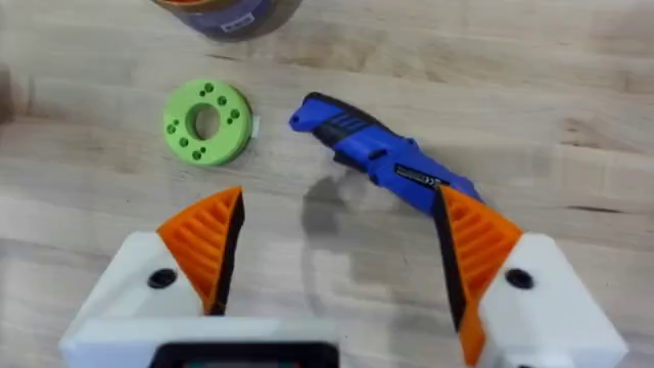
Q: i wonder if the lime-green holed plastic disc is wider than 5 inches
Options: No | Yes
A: No
